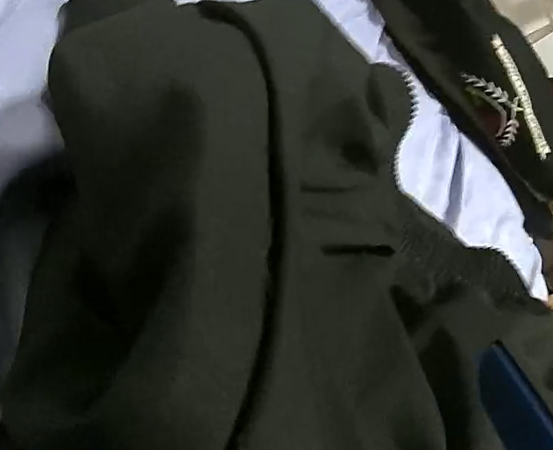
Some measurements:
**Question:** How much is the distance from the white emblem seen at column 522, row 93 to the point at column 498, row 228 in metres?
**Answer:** It's about 0.179 meters.

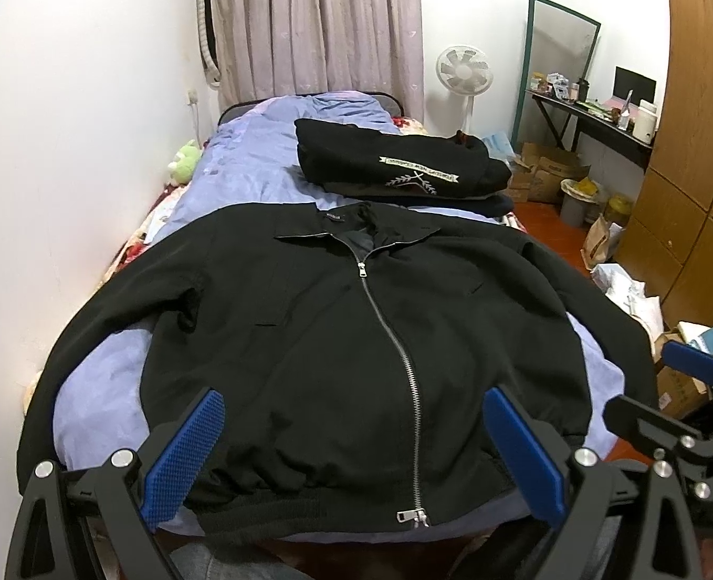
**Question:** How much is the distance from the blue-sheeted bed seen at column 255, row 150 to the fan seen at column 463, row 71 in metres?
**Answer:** It's about 1.318 meters.

